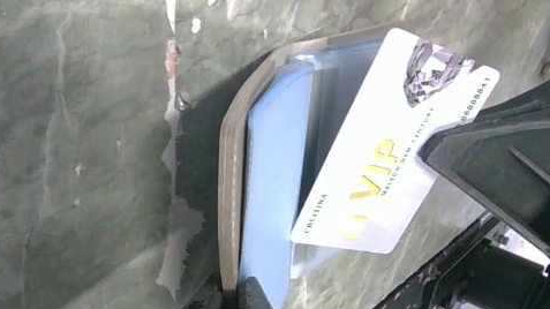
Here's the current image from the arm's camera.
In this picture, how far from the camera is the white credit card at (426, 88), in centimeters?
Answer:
17.9 centimeters
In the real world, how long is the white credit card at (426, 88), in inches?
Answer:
3.5 inches
